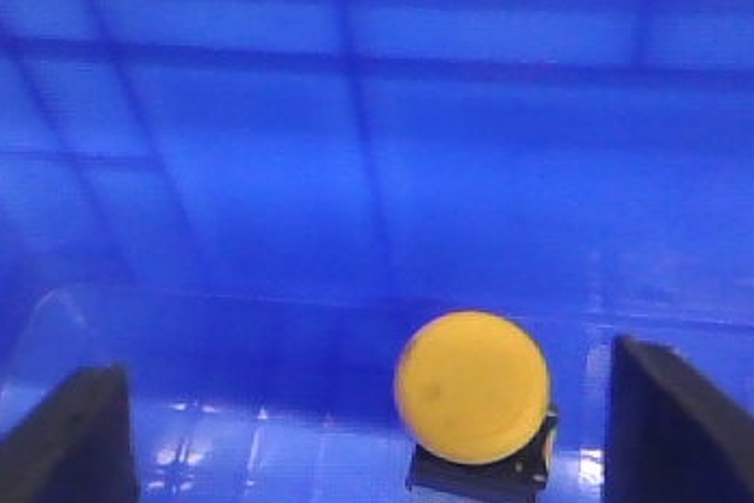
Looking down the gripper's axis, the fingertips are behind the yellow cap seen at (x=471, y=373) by 13 centimetres.
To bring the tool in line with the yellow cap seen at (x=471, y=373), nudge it right.
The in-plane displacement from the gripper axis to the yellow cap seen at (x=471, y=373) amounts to 3 centimetres to the right and 8 centimetres down.
